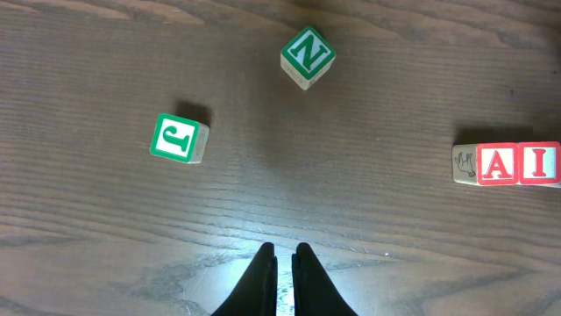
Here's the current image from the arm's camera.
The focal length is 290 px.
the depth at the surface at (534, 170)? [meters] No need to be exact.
0.20 meters
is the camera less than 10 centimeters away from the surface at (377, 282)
No
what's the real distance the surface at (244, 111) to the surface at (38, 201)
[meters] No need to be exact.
0.18 meters
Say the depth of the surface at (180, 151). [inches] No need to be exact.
8 inches
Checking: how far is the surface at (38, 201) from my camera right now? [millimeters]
231 millimeters
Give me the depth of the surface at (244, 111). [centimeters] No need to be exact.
23 centimeters
